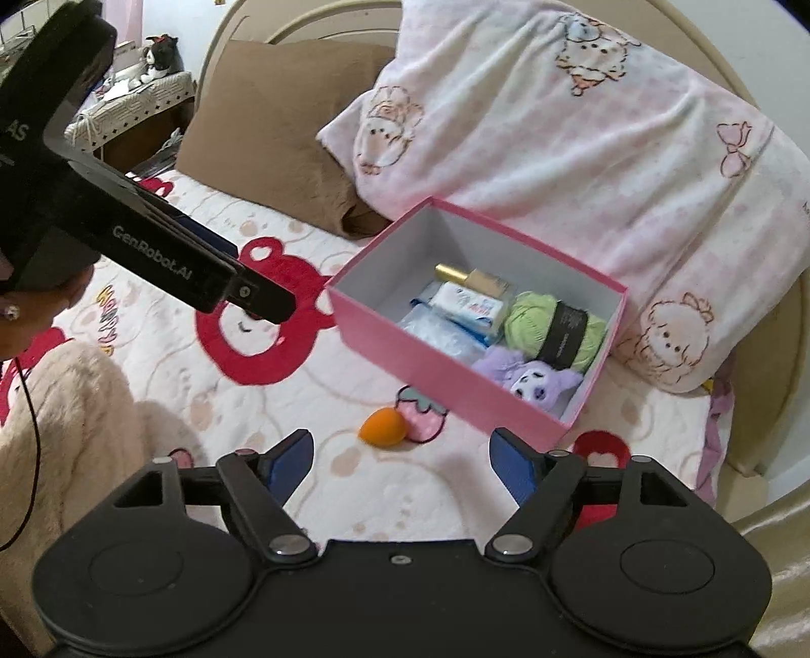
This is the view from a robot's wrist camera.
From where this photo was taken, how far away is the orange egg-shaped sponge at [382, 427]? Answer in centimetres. About 39.0 centimetres
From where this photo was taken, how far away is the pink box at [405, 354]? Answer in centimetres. About 39.1 centimetres
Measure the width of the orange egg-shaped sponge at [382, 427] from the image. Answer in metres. About 0.047 metres
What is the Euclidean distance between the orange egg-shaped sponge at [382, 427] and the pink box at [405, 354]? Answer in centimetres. About 7.9 centimetres
